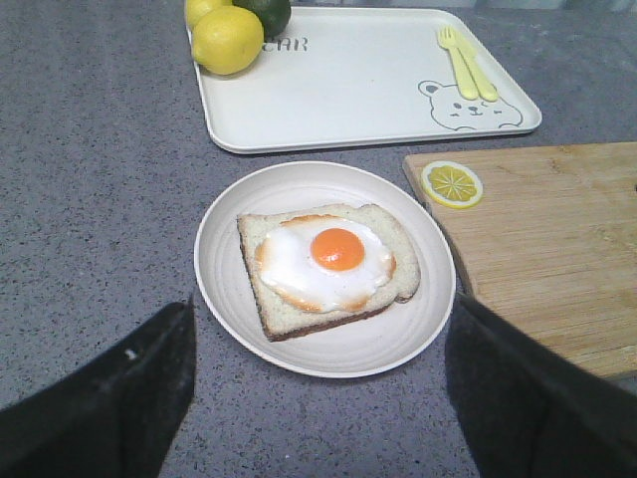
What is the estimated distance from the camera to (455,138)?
1.756 feet

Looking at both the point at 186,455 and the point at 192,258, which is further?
the point at 192,258

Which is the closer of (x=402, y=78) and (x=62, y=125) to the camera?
(x=62, y=125)

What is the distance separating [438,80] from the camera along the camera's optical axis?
1.994ft

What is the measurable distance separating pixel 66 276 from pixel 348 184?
237 mm

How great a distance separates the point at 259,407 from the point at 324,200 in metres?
0.187

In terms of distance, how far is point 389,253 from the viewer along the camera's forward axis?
15.11 inches

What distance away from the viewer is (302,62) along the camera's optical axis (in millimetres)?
588

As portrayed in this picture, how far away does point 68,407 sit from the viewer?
0.068 m

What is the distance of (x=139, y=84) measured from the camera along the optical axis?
0.509 meters

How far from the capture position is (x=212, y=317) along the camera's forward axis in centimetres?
35.1

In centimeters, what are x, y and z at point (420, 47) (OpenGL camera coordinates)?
(13.5, 22.5, -65.2)

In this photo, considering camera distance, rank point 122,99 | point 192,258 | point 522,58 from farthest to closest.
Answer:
point 522,58 > point 122,99 > point 192,258

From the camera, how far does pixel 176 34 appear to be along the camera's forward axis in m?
0.581

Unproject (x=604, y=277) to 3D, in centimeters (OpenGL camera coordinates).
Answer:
(24.5, -5.2, -42.3)

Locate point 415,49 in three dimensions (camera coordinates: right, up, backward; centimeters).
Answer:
(12.7, 22.1, -64.7)

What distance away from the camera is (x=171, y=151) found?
45.2 cm

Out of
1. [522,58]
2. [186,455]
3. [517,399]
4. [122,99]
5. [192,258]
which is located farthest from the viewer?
[522,58]

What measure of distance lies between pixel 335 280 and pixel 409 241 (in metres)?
0.079

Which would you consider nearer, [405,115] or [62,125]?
[62,125]

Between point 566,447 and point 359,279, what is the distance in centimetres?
29.2

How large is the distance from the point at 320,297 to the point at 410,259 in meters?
0.085

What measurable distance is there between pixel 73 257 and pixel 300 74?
32.7 cm
